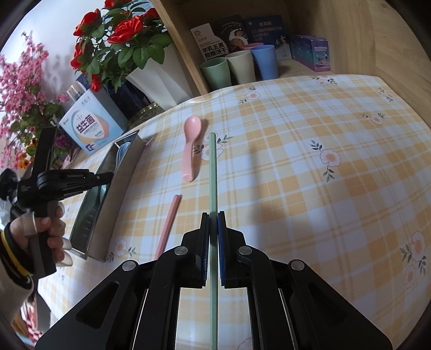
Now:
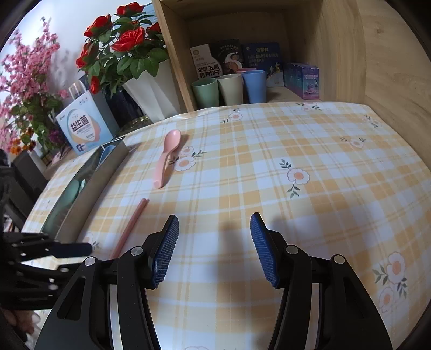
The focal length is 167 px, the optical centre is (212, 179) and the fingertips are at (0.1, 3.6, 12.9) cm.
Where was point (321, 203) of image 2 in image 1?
[354, 185]
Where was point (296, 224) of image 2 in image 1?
[335, 209]
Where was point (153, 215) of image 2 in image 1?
[190, 211]
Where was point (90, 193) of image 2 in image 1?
[114, 196]
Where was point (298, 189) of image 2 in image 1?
[332, 172]
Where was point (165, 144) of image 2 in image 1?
[185, 133]
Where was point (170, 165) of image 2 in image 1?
[196, 155]
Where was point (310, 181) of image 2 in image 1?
[342, 162]
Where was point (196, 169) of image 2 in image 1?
[226, 156]
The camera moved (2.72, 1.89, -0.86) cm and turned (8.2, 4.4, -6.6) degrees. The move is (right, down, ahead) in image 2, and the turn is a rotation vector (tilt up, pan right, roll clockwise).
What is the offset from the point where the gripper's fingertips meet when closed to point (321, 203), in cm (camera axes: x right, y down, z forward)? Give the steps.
Same point in image 1: (354, 185)
Lens distortion: too large to triangulate
Depth by eye ≈ 15.6 cm
Right of the camera ≈ 12.1 cm
Down from the camera ≈ 2.7 cm
Offset = (right, down, depth) - fingertips = (12.1, 2.7, 15.6) - (0.1, 3.6, 12.9) = (12.0, -0.9, 2.7) cm
Would the fingertips close on that exact spot? no
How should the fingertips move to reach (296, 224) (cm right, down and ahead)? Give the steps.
Same point in image 1: (335, 209)
Lens distortion: too large to triangulate
Depth by eye ≈ 14.8 cm
Right of the camera ≈ 8.4 cm
Down from the camera ≈ 4.6 cm
Offset = (right, down, depth) - fingertips = (8.4, 4.6, 14.8) - (0.1, 3.6, 12.9) = (8.3, 1.0, 1.9) cm
Would the fingertips close on that exact spot? no
